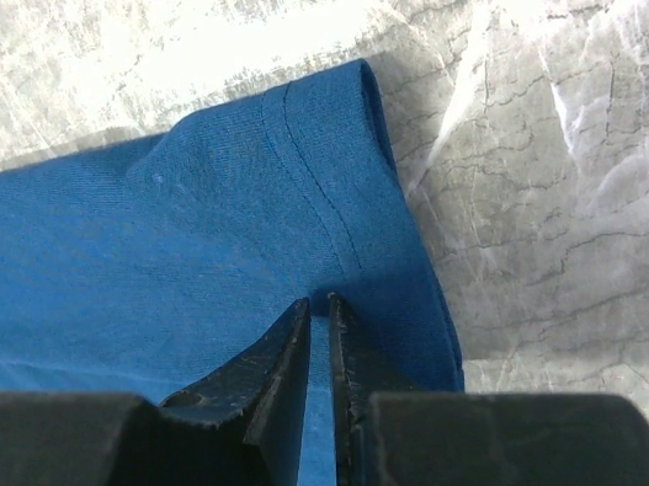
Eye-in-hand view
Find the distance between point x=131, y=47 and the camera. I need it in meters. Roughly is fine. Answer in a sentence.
The camera is separated from point x=131, y=47 by 0.14 metres.
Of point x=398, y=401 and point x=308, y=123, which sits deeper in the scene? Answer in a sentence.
Comparing point x=398, y=401 with point x=308, y=123, the object at greater depth is point x=308, y=123.
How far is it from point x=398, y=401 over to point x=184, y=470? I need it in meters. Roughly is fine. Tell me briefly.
Straight-line distance, point x=398, y=401 to point x=184, y=470: 0.03 metres.
